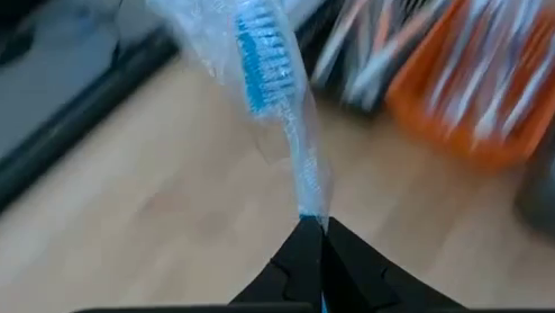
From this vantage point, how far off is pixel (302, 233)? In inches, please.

3.6 in

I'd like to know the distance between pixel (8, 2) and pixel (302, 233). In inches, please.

97.8 in

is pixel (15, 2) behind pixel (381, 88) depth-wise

yes

